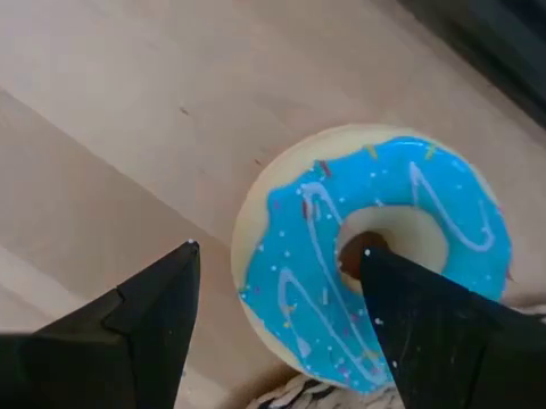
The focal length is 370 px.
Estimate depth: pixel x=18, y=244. 0.124 meters
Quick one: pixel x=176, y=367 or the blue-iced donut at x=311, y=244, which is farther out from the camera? the blue-iced donut at x=311, y=244
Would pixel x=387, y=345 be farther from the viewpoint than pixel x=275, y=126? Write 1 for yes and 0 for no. 0
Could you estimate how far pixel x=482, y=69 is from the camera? 0.130 meters
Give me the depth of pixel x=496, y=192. 0.139 meters
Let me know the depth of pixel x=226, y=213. 0.129 meters
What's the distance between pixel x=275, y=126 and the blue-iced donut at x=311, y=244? 0.045 meters
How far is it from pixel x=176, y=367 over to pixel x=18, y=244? 0.083 meters
